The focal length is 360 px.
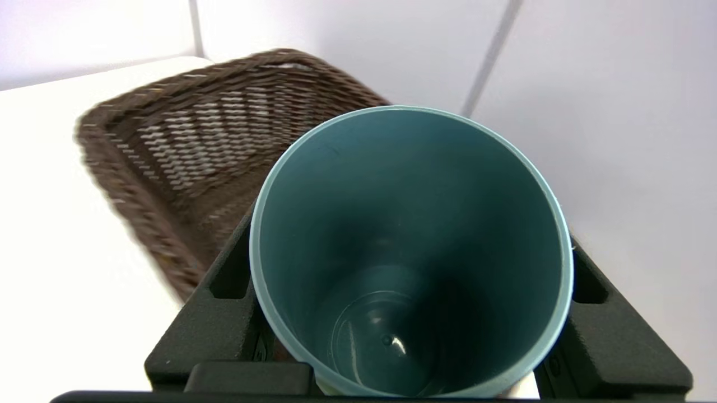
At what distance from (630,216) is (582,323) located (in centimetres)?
17.2

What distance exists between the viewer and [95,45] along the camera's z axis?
41.9 centimetres

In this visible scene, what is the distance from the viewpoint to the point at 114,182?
7.98 inches

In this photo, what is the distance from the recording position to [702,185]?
0.174 meters

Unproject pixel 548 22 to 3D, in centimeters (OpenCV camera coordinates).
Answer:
(9.9, -9.6, 19.1)

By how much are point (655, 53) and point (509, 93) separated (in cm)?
7.2

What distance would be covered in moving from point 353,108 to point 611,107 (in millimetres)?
184

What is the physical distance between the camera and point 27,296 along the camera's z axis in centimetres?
24.8

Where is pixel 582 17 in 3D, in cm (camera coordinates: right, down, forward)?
(11.0, -9.3, 18.0)

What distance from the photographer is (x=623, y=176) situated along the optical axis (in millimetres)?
197

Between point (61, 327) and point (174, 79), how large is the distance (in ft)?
0.614

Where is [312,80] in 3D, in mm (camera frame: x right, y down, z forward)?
(-44, -111, 325)

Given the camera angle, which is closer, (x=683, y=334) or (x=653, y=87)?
(x=653, y=87)

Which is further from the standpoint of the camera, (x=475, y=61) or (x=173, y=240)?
(x=475, y=61)

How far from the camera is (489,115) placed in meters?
0.238

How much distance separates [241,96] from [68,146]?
192mm

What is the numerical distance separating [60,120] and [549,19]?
451 millimetres

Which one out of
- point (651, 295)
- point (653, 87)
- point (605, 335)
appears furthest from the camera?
point (651, 295)

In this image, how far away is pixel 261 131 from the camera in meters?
0.336

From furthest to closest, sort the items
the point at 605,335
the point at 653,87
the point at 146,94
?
the point at 146,94, the point at 653,87, the point at 605,335

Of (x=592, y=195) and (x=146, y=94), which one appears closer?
(x=592, y=195)

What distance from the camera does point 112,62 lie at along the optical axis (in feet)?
1.451

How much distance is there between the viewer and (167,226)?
0.613 ft
